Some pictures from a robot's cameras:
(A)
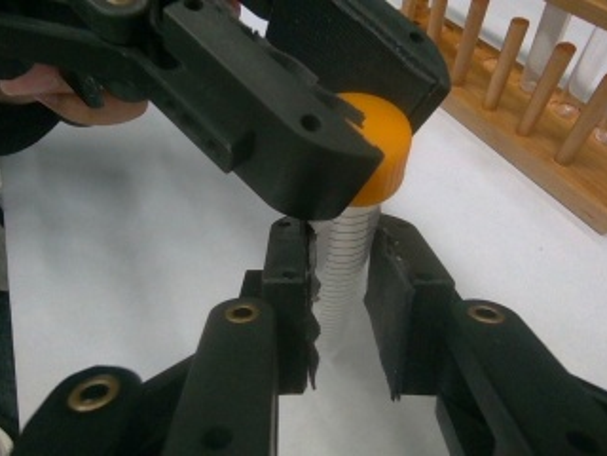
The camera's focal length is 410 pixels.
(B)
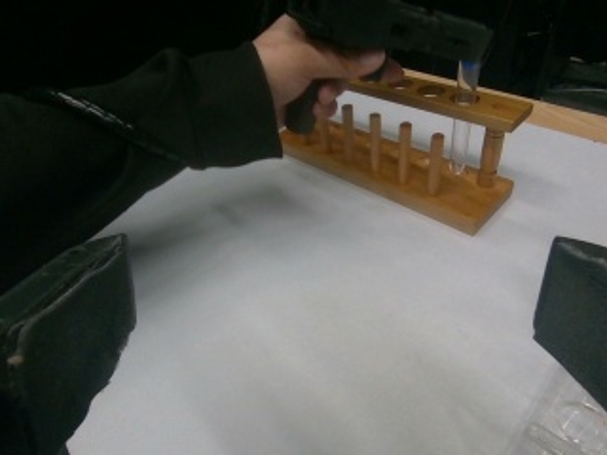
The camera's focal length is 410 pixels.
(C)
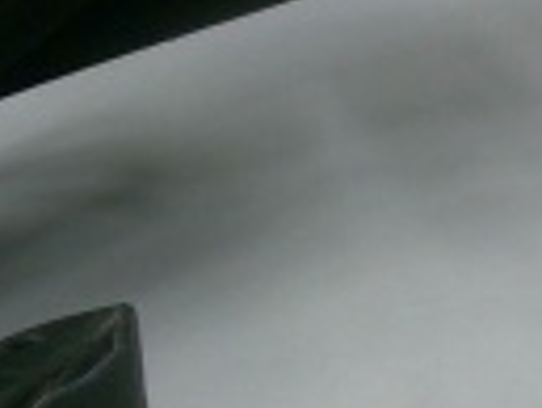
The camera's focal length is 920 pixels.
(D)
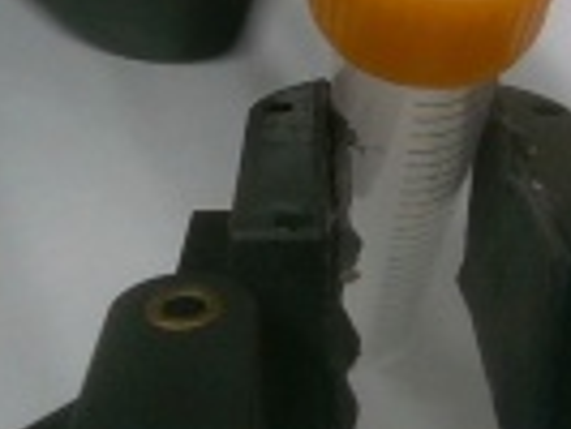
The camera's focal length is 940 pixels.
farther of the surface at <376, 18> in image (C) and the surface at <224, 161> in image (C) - The surface at <376, 18> in image (C).
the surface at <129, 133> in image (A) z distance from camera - 0.293 m.
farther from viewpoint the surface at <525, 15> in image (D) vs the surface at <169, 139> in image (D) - The surface at <169, 139> in image (D).
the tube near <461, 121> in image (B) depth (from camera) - 0.336 m.
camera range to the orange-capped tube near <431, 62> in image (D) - 0.064 m.
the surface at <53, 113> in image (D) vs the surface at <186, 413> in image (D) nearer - The surface at <186, 413> in image (D).
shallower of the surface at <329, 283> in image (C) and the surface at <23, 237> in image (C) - The surface at <329, 283> in image (C).
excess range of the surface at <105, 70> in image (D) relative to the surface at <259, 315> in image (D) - 0.155 m.
